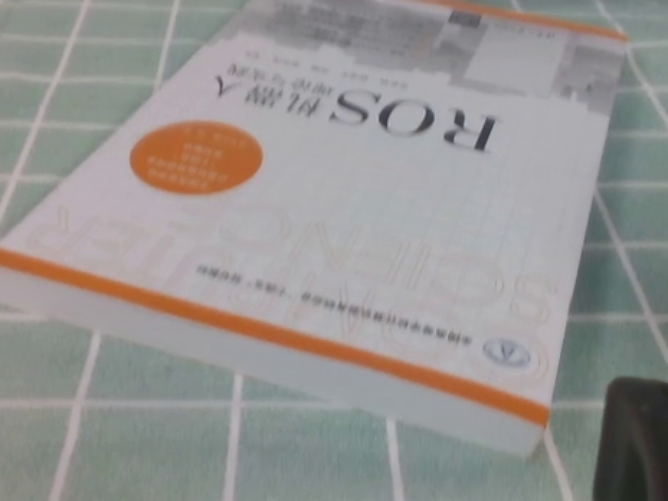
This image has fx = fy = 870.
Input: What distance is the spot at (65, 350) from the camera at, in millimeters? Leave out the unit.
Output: 291
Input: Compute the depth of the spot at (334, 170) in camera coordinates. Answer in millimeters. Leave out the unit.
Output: 339
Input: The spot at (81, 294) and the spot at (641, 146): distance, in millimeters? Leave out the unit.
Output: 252
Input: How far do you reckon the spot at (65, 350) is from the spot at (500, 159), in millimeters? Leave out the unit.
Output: 181
